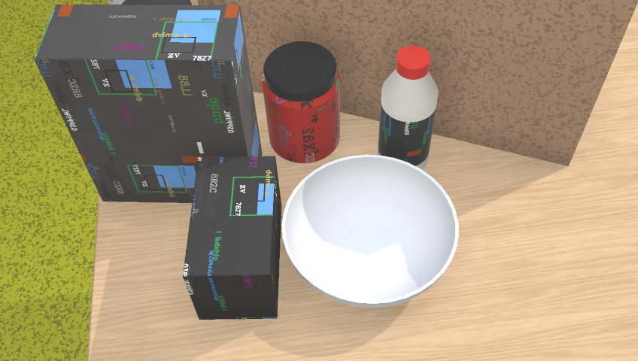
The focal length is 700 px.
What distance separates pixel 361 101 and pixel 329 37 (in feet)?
0.293

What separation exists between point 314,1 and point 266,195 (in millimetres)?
194

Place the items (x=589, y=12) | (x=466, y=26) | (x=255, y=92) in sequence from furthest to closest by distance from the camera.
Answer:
(x=255, y=92) → (x=466, y=26) → (x=589, y=12)

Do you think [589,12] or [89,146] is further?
[89,146]

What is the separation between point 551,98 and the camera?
0.662m

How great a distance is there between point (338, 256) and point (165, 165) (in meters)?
0.184

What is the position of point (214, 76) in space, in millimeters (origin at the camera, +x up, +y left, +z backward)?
(83, 83, -563)

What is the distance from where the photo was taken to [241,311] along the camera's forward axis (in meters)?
0.621

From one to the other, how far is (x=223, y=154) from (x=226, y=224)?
78 mm

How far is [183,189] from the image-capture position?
0.691 m

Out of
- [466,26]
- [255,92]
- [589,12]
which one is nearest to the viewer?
[589,12]

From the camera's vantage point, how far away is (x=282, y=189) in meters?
0.718

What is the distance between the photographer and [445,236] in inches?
25.45

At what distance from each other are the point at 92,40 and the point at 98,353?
270 millimetres

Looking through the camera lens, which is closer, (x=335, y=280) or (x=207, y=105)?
(x=207, y=105)

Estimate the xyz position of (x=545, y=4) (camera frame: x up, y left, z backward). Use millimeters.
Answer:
(146, -189, -584)

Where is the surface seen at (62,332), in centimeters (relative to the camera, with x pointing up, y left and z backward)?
(-35.3, 59.8, -163.7)

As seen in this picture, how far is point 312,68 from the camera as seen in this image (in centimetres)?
66.6

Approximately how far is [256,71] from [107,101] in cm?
21.7

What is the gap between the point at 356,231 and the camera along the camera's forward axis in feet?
2.235

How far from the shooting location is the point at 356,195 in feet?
2.280

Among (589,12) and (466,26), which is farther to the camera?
(466,26)

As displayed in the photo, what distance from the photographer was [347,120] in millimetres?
771
